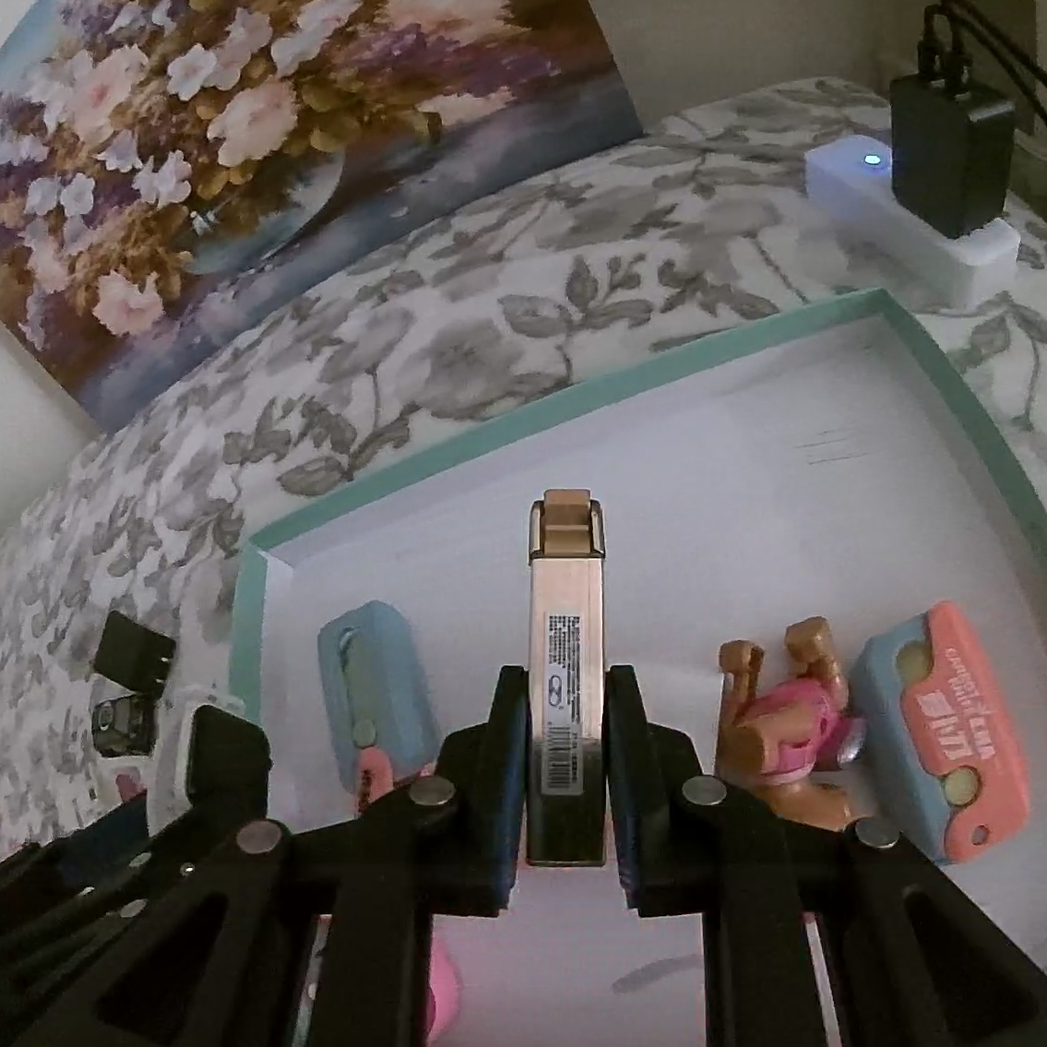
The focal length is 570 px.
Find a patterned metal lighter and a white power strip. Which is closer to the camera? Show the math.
Patterned metal lighter: at (565, 677), depth ≈ 10.9 cm
White power strip: at (910, 234), depth ≈ 18.8 cm
Compare the depths: 10.9 < 18.8
Answer: patterned metal lighter
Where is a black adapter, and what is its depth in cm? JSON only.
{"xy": [951, 160], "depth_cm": 14.0}
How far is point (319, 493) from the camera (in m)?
0.27
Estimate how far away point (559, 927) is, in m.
0.14
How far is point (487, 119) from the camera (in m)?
0.31
